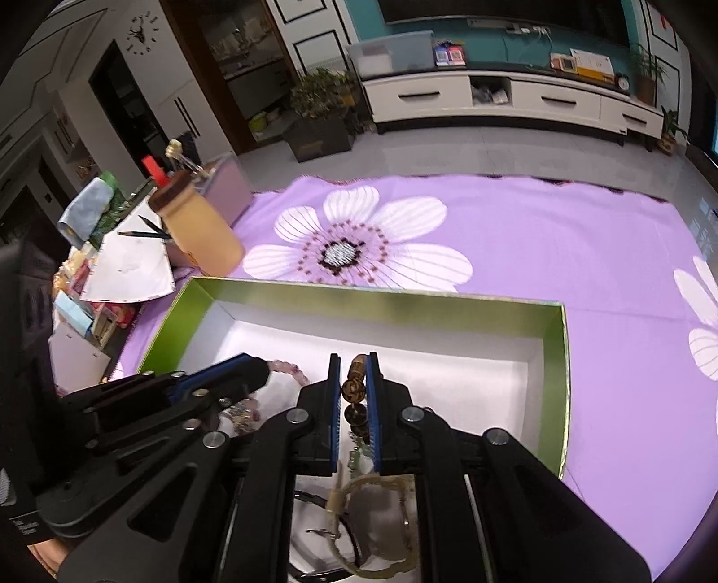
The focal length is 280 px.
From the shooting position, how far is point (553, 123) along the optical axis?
3.549 ft

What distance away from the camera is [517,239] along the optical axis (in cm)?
23.3

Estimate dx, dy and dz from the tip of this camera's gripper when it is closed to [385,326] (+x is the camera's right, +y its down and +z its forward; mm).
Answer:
(19, -14, 48)

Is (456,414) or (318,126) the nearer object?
(456,414)

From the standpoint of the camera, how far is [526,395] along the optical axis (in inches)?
5.82

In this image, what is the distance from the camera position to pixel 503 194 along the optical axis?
27.6cm

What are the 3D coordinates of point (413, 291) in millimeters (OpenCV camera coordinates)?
(30, 0, 140)

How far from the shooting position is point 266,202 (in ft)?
1.321

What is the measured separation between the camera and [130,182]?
2.459 m

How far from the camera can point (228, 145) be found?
217.5 centimetres

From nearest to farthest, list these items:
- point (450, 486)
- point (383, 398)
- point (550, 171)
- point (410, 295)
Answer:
point (450, 486), point (383, 398), point (410, 295), point (550, 171)

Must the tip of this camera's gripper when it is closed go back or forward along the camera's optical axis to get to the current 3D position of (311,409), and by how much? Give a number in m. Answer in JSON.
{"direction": "back", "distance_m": 0.045}

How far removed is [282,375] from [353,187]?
0.872ft

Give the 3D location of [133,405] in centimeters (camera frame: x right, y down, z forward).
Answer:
(-11.8, 6.1, 10.2)

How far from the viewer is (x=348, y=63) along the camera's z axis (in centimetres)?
137.4

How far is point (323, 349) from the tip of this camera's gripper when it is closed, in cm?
9.4

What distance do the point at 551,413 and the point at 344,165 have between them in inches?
59.48

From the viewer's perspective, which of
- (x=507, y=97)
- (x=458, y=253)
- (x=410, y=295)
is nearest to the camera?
(x=410, y=295)

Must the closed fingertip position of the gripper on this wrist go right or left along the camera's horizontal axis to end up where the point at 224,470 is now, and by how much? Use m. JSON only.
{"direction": "left", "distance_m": 0.035}

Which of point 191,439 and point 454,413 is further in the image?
point 454,413

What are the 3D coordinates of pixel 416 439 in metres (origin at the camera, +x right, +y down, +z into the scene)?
(0.018, 0.042, 0.070)

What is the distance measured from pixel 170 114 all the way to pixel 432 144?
2542 millimetres

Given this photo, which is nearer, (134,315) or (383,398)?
(383,398)

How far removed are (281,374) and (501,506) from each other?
0.200 m

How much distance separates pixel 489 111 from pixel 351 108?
849 mm

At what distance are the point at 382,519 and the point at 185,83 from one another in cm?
292.5

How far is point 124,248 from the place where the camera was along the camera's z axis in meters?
0.329
